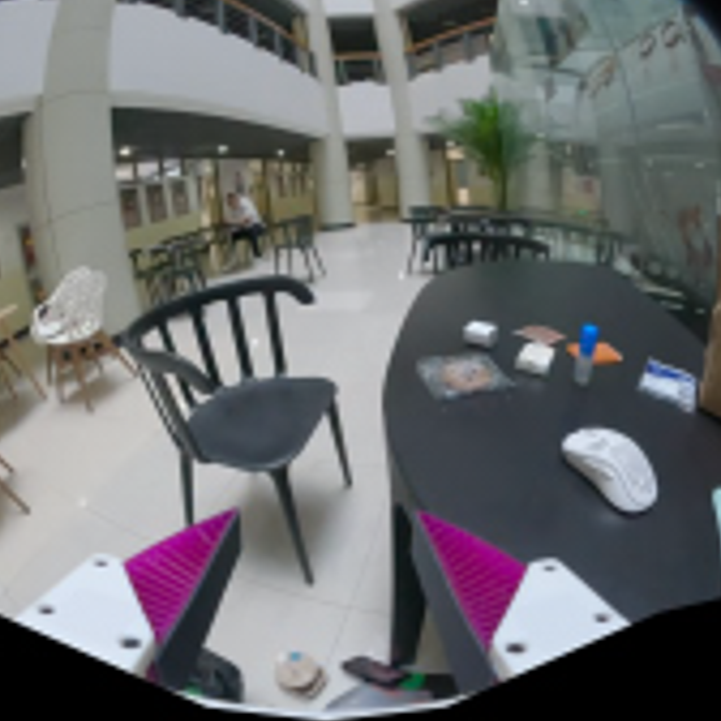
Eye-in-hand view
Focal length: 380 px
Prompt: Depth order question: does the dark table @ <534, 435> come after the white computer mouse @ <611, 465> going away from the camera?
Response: yes

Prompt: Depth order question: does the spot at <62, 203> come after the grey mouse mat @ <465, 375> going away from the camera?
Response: yes

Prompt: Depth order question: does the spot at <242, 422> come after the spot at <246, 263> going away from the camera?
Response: no

